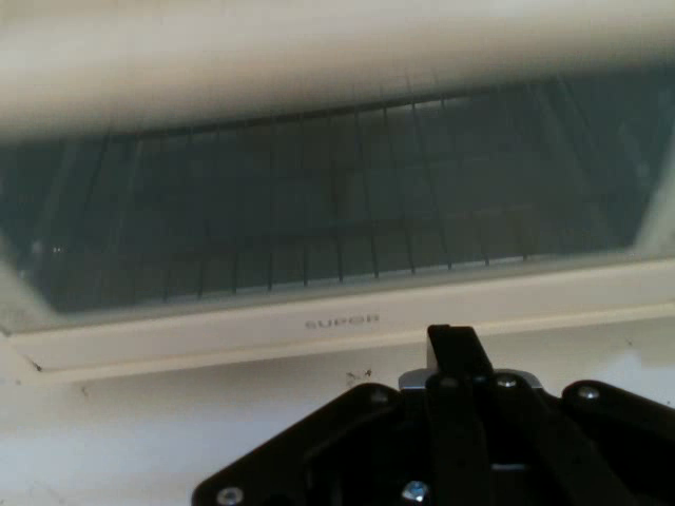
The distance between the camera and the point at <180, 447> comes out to 40cm.
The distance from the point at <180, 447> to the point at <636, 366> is 29cm.
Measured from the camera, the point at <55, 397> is 44cm away.
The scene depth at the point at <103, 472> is 40cm.
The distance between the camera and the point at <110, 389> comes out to 44cm.
